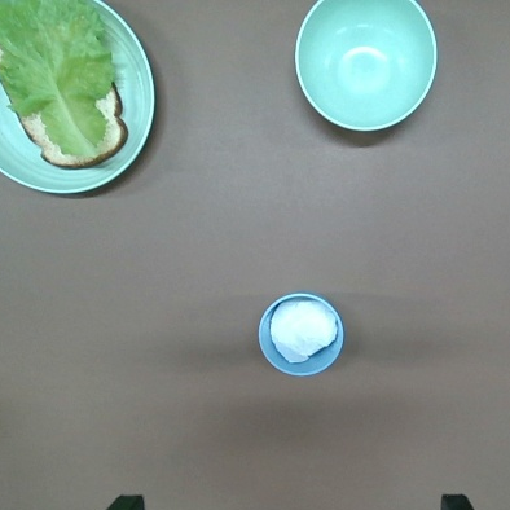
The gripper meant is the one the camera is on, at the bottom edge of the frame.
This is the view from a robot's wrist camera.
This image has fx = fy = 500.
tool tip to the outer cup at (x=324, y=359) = 339 mm
